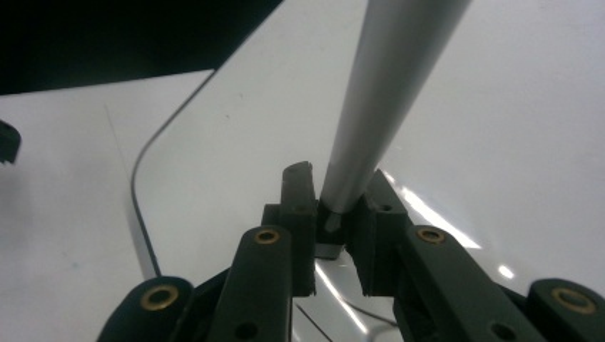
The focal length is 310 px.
How far does the camera sit from the grey marker at pixel (385,91)? Round it.
2 inches

Depth of point (96,327) from the viewer? Round it.
7 inches

What's the depth to point (94,136)? Round it.
11 inches

For this image, is the camera closer to point (333,250) or not, when compared with point (326,131)? Answer yes or no.
yes

How much distance separates the camera from point (32,83)? Round it.
14 inches

Of the two, point (92,160) and point (582,312), which is closest to the camera?
point (582,312)

what is distance between the grey marker at pixel (385,91) and point (92,160)
Round it.
11 inches

How far apart, point to point, are point (32,83) and point (333,250)? Round it.
17 inches

